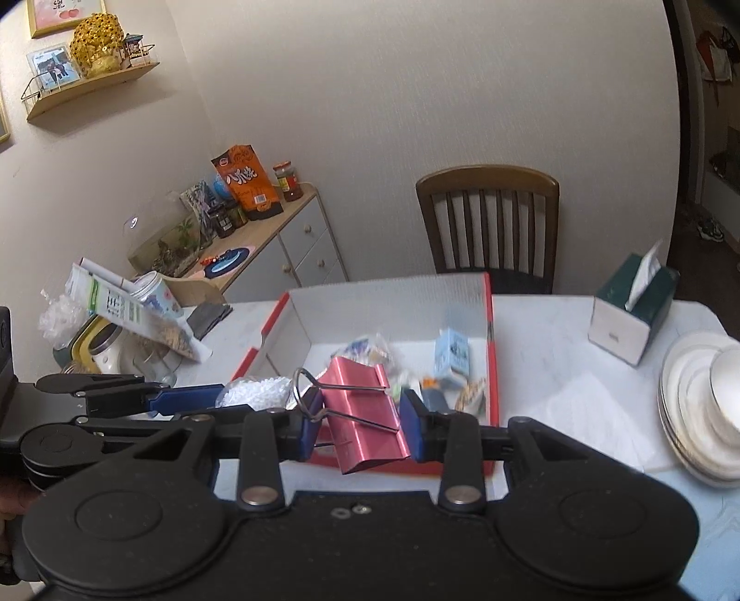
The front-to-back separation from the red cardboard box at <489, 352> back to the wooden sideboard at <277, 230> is 25.5 inches.
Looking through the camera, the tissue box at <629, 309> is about 12.5 inches away.
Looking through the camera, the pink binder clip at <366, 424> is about 5.2 inches away.
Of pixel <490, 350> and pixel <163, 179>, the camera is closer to pixel <490, 350>.
